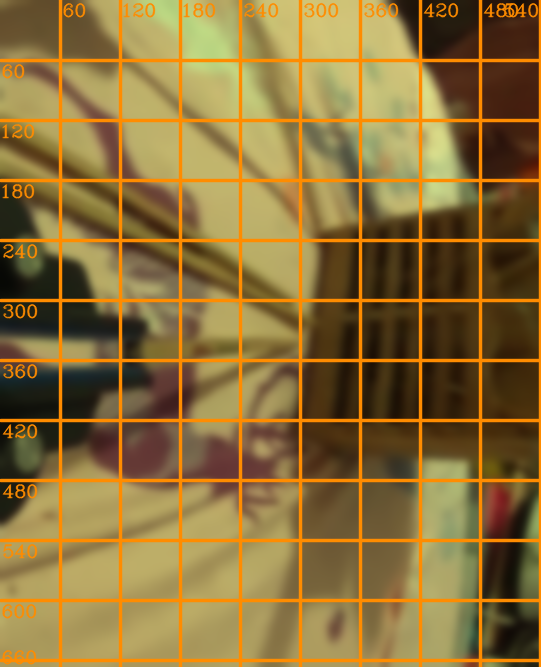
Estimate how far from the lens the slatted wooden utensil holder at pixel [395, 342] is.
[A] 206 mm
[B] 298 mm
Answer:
[B]
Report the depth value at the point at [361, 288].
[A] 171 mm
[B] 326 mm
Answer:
[B]
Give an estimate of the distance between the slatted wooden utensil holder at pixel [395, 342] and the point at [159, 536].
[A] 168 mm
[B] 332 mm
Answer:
[A]
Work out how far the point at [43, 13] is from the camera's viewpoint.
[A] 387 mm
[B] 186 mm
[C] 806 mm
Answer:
[B]
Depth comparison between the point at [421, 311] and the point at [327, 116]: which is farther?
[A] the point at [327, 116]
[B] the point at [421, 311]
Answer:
[A]
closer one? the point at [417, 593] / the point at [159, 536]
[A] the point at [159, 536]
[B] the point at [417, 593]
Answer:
[A]
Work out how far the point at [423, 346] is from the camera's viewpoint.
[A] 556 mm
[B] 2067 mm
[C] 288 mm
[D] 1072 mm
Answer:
[C]
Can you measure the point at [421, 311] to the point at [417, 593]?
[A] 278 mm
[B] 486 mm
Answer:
[A]
